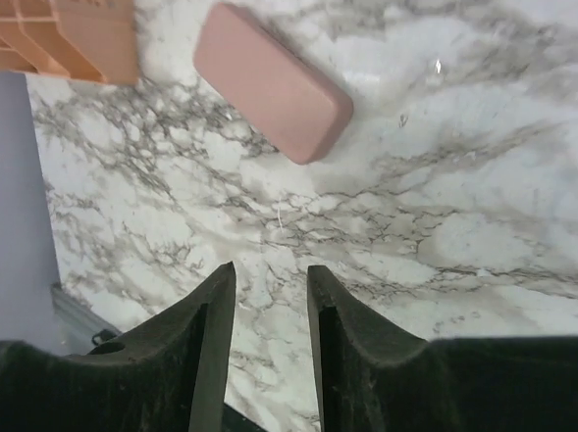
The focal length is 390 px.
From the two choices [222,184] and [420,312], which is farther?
[222,184]

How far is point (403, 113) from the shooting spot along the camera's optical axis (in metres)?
0.302

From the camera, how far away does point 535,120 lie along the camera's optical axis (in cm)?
25.4

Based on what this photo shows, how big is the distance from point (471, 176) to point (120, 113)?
1.443 ft

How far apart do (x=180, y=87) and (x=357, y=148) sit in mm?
227

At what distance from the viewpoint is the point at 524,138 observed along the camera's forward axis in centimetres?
25.9

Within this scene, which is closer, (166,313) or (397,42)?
(166,313)

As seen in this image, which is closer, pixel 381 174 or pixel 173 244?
pixel 381 174

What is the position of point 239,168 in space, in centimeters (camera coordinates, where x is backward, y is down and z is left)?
(-41.5, -5.1, 5.3)

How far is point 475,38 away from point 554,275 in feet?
0.570

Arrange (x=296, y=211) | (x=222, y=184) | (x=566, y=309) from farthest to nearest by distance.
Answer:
(x=222, y=184), (x=296, y=211), (x=566, y=309)

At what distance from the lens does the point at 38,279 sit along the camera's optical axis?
30.79 inches

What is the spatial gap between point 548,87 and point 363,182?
0.146 m

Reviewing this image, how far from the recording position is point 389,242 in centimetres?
33.6

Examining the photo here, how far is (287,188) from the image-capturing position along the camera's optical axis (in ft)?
1.265

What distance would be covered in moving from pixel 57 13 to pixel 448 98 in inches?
14.99

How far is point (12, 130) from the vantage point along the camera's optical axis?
0.669 metres

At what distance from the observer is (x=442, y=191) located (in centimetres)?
29.9

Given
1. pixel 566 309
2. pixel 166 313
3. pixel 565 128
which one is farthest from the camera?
pixel 566 309

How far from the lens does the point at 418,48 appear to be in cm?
28.4

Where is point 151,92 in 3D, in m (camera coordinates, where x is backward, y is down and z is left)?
(-0.467, -0.149, 0.166)

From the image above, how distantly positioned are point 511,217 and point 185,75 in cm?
35.0

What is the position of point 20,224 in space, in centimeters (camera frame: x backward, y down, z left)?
(-72.3, 1.7, 50.9)
